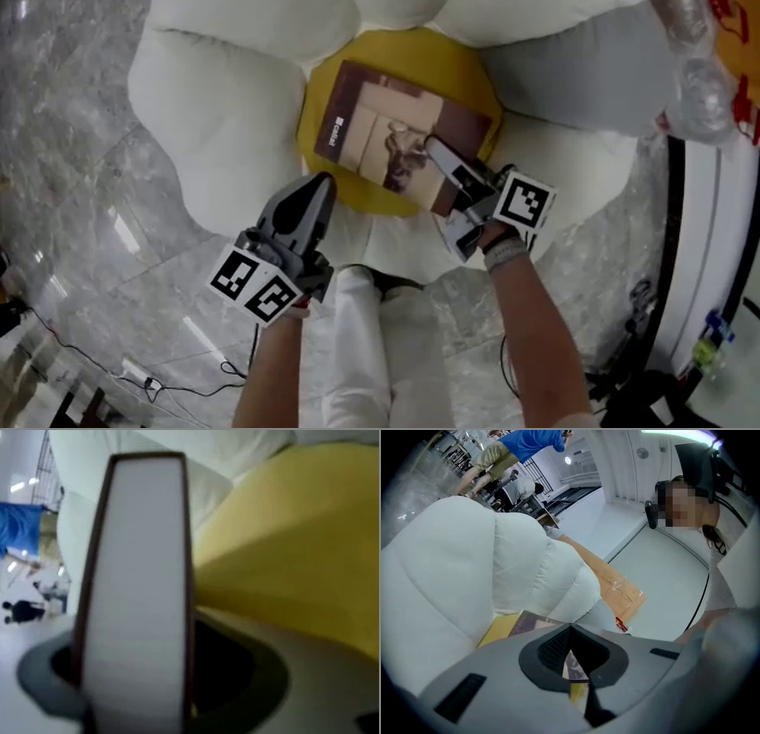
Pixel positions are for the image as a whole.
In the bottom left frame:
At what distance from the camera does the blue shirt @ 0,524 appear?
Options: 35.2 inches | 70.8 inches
35.2 inches
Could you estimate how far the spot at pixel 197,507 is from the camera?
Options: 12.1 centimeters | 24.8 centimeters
24.8 centimeters
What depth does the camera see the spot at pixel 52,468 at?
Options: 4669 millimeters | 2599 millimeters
4669 millimeters
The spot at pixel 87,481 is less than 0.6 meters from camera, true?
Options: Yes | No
Yes
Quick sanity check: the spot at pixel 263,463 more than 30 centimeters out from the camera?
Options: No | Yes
No
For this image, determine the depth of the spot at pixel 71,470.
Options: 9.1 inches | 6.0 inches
9.1 inches
